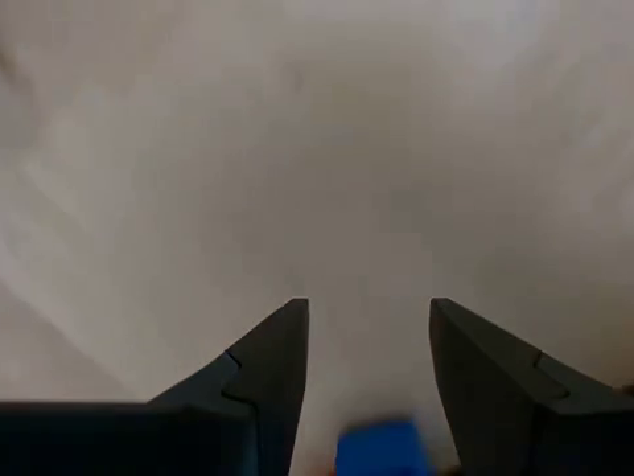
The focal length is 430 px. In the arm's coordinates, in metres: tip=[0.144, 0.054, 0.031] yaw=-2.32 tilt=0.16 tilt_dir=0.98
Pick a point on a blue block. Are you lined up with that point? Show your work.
Blue block: at (381, 448)
Where the gripper would land: (378, 253)
Offset right in the picture: about 0.005 m
Offset up in the picture: about -0.074 m
Picture right, in the arm's axes = (cos(yaw), sin(yaw)) = (cos(-2.32), sin(-2.32)) = (-0.681, -0.732)
Picture up, in the arm's axes = (-sin(yaw), cos(yaw)) = (0.732, -0.681)
Move = offset right * picture right + offset up * picture up = 0.005 * (-0.681, -0.732) + (-0.074) * (0.732, -0.681) = (-0.058, 0.047) m
Target = tip + move = (0.144, 0.054) + (-0.058, 0.047) = (0.086, 0.101) m
Length of the move = sqrt((-0.058)^2 + 0.047^2) = 0.075 m
Lined up (within 0.02 m)? 0.075 >= 0.02, so no
